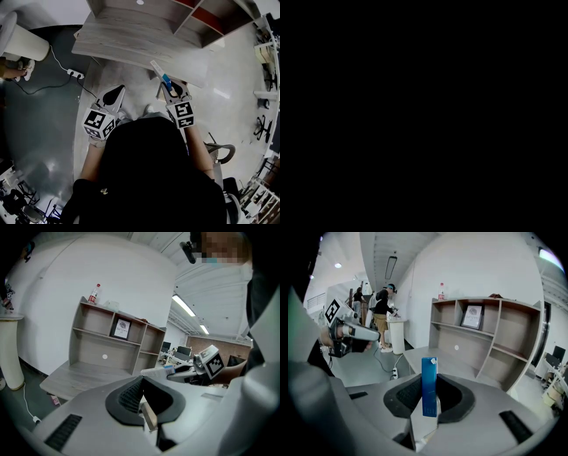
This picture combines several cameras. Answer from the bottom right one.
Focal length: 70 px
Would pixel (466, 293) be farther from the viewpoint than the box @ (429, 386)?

yes

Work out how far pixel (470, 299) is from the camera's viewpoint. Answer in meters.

Looks like 0.38 meters.

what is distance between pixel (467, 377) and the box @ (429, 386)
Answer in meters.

About 0.49 meters, straight-line.

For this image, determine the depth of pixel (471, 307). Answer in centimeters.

It's 46 centimeters away.

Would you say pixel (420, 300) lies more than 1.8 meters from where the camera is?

no

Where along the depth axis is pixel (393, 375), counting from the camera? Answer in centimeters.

About 86 centimeters from the camera.

